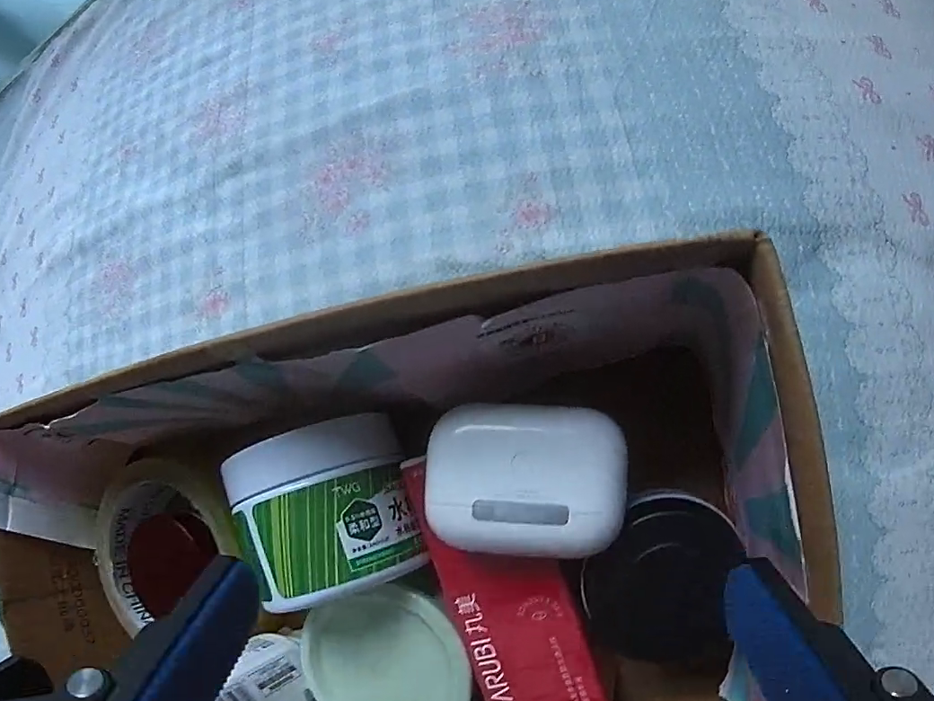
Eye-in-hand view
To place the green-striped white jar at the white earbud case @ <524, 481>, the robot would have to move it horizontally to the right in the image.
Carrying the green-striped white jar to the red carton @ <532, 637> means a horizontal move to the right in the frame.
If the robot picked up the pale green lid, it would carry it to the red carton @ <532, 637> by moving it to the right in the frame.
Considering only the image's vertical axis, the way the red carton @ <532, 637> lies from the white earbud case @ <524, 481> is down.
